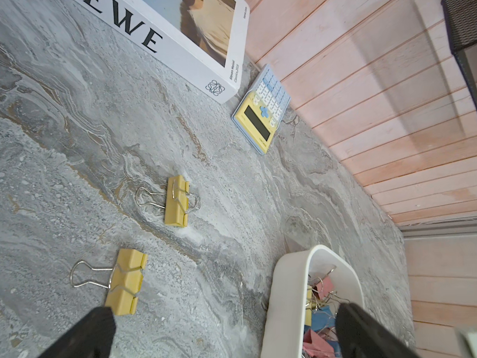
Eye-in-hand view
For a person standing where the camera is and facing the same way, which hand, right or left, is nearer to the unloaded yellow binder clip at x=123, y=286?
Answer:
left
With the camera's leftward direction counted as positive, is the sideways correction the gripper needs to line up with the unloaded yellow binder clip at x=123, y=286 positive or negative?
Answer:
positive
